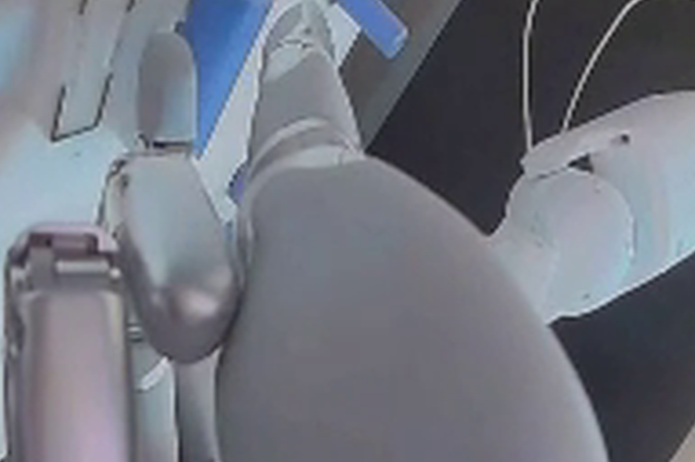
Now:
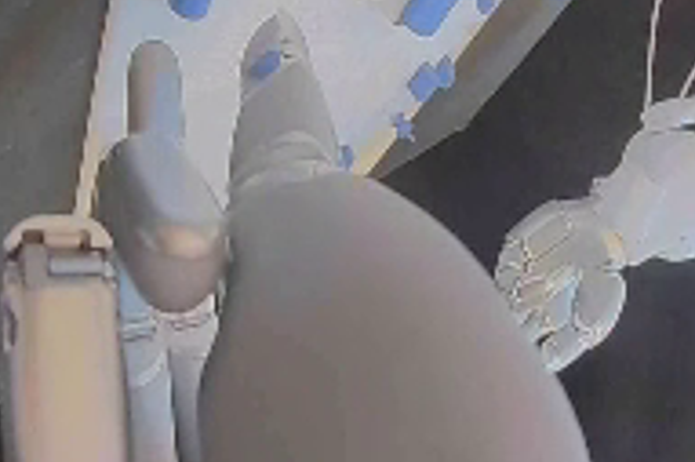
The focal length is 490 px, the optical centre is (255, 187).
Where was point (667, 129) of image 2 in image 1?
[554, 170]
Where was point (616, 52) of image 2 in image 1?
[487, 91]
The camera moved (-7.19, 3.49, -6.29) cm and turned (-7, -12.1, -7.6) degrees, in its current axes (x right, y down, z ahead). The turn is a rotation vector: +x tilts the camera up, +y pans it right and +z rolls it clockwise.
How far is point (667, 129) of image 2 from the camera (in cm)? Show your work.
Match in image 1: (554, 170)
Lens distortion: too large to triangulate
Estimated depth: about 34.6 cm
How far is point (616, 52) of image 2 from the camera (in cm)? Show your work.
Match in image 1: (487, 91)
Lens distortion: too large to triangulate
Estimated depth: about 68.7 cm
